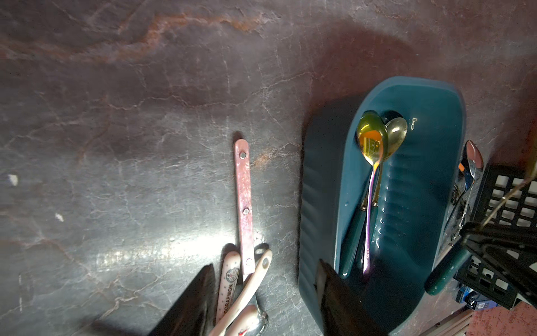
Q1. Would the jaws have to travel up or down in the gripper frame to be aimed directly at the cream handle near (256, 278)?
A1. Down.

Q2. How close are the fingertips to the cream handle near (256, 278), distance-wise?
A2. Roughly 9.4 cm.

